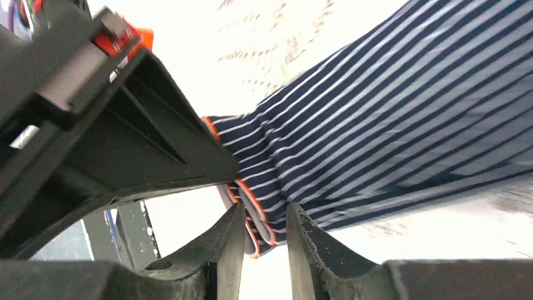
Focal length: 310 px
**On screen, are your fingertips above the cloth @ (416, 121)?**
nope

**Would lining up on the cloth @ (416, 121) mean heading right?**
yep

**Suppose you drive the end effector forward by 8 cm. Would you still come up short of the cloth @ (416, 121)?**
nope

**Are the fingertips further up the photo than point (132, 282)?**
yep

